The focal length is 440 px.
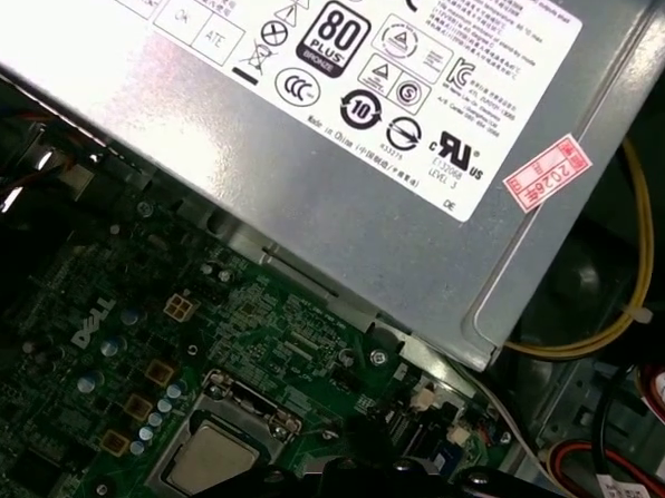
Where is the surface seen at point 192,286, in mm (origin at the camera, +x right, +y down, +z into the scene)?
(-67, 18, 210)

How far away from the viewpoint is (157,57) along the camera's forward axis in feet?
0.24

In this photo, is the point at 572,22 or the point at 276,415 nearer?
the point at 572,22

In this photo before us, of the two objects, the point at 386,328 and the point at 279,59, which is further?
the point at 386,328

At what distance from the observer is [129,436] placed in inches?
7.86

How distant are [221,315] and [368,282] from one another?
0.15 m

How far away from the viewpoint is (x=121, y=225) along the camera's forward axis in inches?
8.33

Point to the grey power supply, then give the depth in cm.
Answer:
(350, 121), 7.5 cm

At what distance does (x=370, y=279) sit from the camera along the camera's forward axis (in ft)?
0.24

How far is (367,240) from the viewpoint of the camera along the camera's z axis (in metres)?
0.07

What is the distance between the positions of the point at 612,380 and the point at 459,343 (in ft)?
0.41

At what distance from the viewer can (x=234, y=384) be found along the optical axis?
0.20 m

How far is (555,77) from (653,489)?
16.3 cm

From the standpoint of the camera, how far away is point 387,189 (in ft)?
0.24

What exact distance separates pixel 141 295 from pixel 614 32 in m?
0.20

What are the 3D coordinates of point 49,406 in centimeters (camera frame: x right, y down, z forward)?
(-13.2, 7.3, 20.3)

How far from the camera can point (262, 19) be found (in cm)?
7.5

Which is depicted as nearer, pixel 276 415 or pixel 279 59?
pixel 279 59
